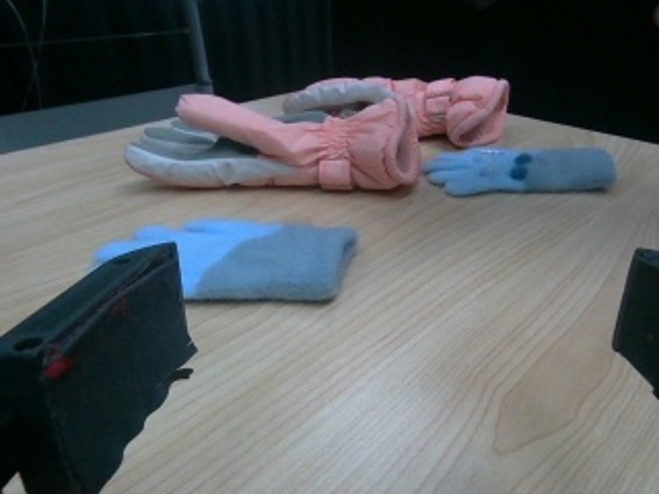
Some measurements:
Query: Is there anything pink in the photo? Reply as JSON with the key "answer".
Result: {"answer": "yes"}
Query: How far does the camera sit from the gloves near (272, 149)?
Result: about 30.3 centimeters
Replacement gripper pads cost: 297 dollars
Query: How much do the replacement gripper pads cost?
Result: The replacement gripper pads cost 297 dollars.
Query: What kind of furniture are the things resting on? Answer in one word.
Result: Table
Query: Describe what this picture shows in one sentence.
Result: Two padded pink and grey gloves and two small blue and grey knit gloves lie on a light wood-grain surface, with dark gripper jaws at the left and right edges.
